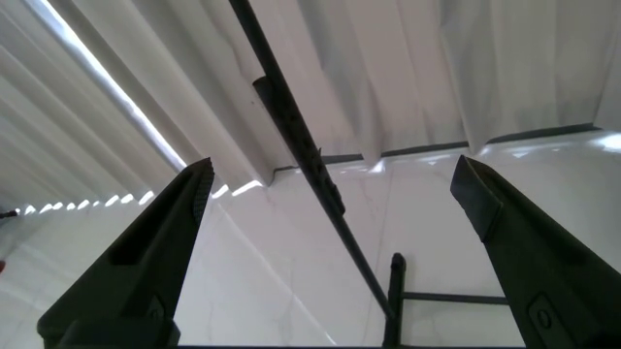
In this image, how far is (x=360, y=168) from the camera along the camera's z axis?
137.3 cm

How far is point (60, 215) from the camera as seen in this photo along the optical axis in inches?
90.41

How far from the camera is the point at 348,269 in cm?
103.0

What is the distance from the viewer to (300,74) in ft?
3.936

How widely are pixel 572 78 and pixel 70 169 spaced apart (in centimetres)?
255.5

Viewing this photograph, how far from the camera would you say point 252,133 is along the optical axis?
146.8 cm

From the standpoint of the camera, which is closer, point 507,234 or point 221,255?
point 507,234

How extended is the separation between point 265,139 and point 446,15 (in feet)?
2.890

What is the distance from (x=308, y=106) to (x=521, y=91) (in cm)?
76.2

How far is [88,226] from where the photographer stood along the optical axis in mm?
2008

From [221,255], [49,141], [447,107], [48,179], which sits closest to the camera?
[447,107]

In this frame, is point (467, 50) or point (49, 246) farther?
point (49, 246)

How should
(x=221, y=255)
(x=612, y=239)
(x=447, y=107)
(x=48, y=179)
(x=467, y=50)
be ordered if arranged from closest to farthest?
(x=612, y=239)
(x=467, y=50)
(x=447, y=107)
(x=221, y=255)
(x=48, y=179)

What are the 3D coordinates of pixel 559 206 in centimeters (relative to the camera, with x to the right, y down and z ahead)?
(72.9, 8.9, 89.9)

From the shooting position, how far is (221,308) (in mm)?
1133

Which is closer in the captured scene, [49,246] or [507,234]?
[507,234]

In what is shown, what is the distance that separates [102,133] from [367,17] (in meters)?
1.443

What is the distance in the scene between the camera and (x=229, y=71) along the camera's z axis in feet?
4.174

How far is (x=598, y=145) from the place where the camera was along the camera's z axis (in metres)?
0.986

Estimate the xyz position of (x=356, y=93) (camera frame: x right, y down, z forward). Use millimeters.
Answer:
(187, -317, 1202)

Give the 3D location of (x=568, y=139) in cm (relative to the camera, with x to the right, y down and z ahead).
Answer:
(87.4, -12.5, 104.1)

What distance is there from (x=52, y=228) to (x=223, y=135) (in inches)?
68.07

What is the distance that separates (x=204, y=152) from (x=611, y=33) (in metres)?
1.512
